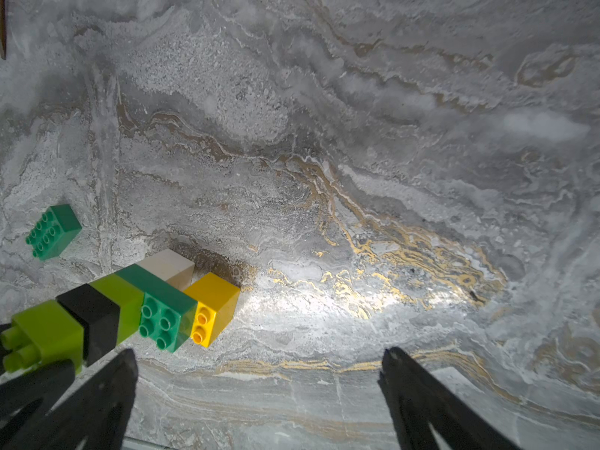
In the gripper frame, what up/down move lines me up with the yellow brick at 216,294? The gripper should go 5.2 cm down.
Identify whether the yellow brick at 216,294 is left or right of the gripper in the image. Left.
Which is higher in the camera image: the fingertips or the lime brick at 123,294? In the camera image, the lime brick at 123,294 appears higher than the fingertips.
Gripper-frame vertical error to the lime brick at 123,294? It's 3.4 cm down in the gripper's frame.
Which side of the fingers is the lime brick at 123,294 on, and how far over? From here, 9.9 cm to the left.
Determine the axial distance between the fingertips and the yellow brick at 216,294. The yellow brick at 216,294 is 9.3 cm ahead.
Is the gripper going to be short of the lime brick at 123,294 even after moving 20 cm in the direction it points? no
